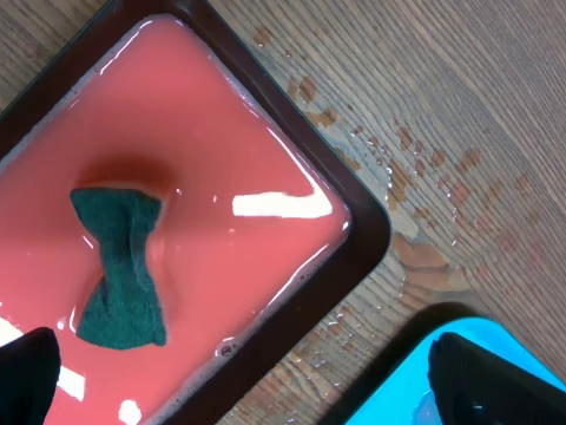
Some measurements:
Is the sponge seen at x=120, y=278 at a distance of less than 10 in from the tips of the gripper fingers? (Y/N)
Y
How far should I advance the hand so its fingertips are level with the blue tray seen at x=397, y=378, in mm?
Approximately 127 mm
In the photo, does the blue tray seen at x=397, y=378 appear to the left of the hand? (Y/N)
N
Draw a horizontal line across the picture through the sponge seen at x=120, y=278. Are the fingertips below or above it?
Below
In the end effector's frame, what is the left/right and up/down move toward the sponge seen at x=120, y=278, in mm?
Left: 64 mm, down: 46 mm
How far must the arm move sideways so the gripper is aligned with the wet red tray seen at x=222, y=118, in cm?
Left: 1.3 cm
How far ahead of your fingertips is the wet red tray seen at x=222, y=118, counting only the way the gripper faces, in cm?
Approximately 14.6 cm
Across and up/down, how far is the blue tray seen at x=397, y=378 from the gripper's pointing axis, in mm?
Right: 112 mm, down: 158 mm
